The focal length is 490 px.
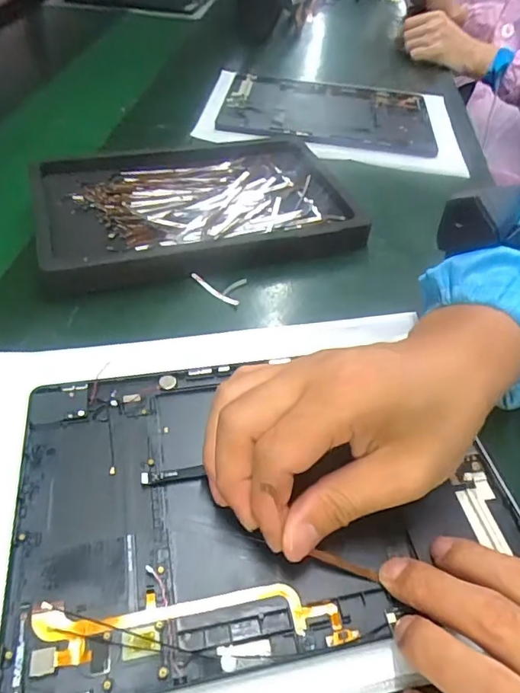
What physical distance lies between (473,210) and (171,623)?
248mm

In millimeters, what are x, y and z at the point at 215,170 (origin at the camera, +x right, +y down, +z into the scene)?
(-39, -154, 433)

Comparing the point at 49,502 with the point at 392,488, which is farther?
the point at 49,502

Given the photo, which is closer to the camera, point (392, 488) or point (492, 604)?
point (492, 604)

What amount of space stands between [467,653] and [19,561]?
0.598 ft

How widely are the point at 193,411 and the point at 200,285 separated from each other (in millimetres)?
110

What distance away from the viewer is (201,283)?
0.35 meters

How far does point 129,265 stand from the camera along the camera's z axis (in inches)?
12.92

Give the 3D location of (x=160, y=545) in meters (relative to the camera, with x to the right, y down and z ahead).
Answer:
(-0.045, 0.091, 0.225)

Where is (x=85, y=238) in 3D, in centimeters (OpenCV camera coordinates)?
(-12.3, -7.6, 34.7)

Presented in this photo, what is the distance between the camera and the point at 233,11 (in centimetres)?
81.5

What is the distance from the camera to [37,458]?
0.25 meters

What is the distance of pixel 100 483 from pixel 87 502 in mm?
11

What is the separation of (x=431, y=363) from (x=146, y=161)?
12.39 inches

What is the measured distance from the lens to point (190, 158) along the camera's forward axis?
43.8 centimetres

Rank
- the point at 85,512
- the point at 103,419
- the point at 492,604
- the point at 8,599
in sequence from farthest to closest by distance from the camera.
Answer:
the point at 103,419 → the point at 85,512 → the point at 8,599 → the point at 492,604

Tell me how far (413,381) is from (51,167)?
345mm

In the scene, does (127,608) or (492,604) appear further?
(127,608)

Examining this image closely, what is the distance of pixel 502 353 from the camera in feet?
0.79

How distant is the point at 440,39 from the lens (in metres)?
0.70

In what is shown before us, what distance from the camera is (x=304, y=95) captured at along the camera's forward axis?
22.26 inches

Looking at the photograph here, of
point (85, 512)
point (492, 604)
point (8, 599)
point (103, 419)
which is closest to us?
point (492, 604)

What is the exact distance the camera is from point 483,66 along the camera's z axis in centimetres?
74.6
